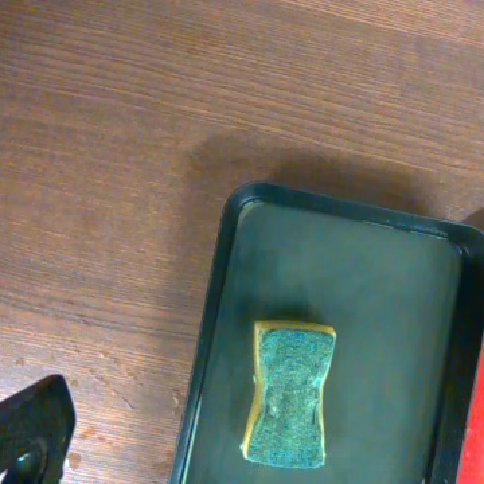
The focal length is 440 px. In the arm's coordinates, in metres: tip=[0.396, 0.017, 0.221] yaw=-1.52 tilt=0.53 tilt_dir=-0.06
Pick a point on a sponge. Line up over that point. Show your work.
Sponge: at (293, 344)
Going straight down, the gripper lands at: (269, 311)
Error right in the picture ≈ 0.016 m
Error up in the picture ≈ -0.020 m
Picture right, in the arm's axes = (cos(yaw), sin(yaw)) = (cos(-1.52), sin(-1.52)) = (0.051, -0.999)
Picture up, in the arm's axes = (-sin(yaw), cos(yaw)) = (0.999, 0.051)
Move = error right × picture right + error up × picture up = 0.016 × (0.051, -0.999) + (-0.020) × (0.999, 0.051) = (-0.019, -0.017) m
Goal = tip + move = (0.396, 0.017) + (-0.019, -0.017) = (0.377, 0.000) m
Length of the move = √((-0.019)² + (-0.017)²) = 0.025 m
Lined up to begin with (within 0.02 m)? 0.025 ≥ 0.02, so no
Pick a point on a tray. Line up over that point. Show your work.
Tray: at (379, 273)
Going straight down, the gripper lands at: (269, 311)
Error right in the picture ≈ 0.083 m
Error up in the picture ≈ 0.029 m
Picture right, in the arm's axes = (cos(yaw), sin(yaw)) = (cos(-1.52), sin(-1.52)) = (0.051, -0.999)
Picture up, in the arm's axes = (-sin(yaw), cos(yaw)) = (0.999, 0.051)
Move = error right × picture right + error up × picture up = 0.083 × (0.051, -0.999) + 0.029 × (0.999, 0.051) = (0.033, -0.081) m
Goal = tip + move = (0.396, 0.017) + (0.033, -0.081) = (0.429, -0.064) m
Length of the move = √(0.033² + (-0.081)²) = 0.087 m
Lined up to begin with (within 0.02 m)? 0.087 ≥ 0.02, so no
